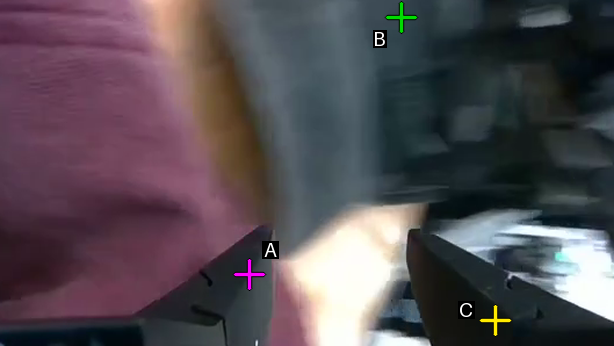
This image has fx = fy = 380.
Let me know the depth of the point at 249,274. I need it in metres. 0.074 m
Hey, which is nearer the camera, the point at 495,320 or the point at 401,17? the point at 495,320
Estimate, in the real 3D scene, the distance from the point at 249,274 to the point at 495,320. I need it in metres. 0.046 m
